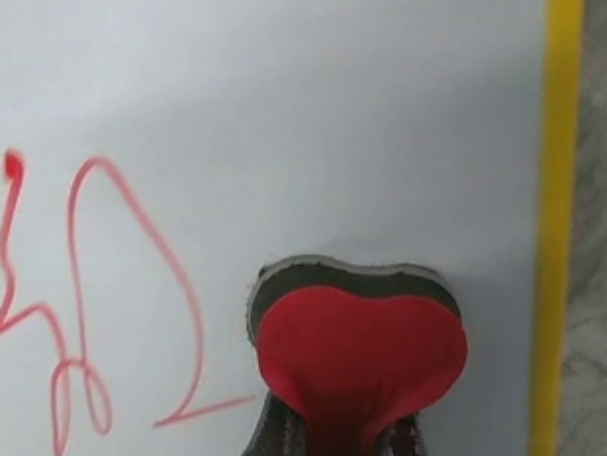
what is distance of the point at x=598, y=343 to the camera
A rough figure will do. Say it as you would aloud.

Twenty-seven centimetres

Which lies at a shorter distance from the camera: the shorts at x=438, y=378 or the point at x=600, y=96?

Not in this picture

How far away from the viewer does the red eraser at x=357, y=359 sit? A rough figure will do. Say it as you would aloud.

Twelve centimetres

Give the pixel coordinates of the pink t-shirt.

Not found

